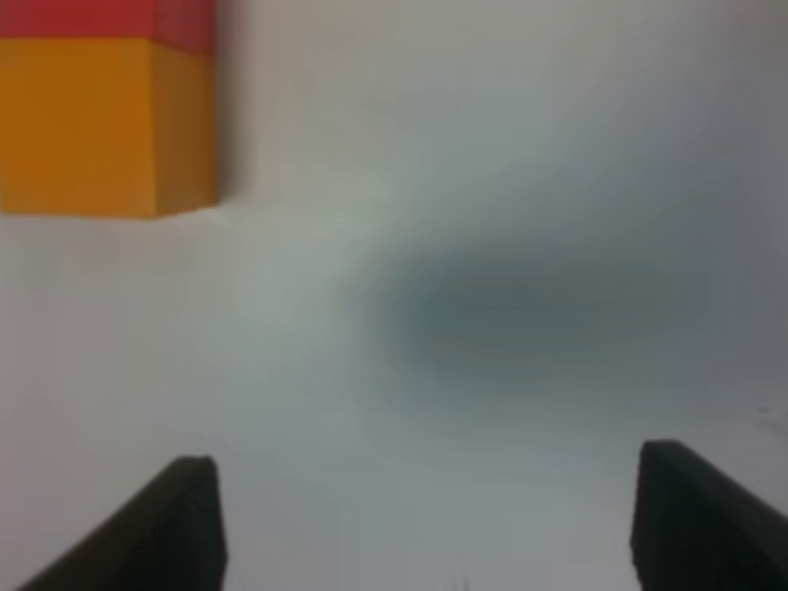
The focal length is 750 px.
Query: To get the red block at (181, 24) centred in the shot as soon as possible, should the camera turn left or right?
Result: left
Query: With pixel rows counted downward from the top edge, which has the larger row number, the orange block at (107, 117) or the red block at (181, 24)?
Result: the orange block
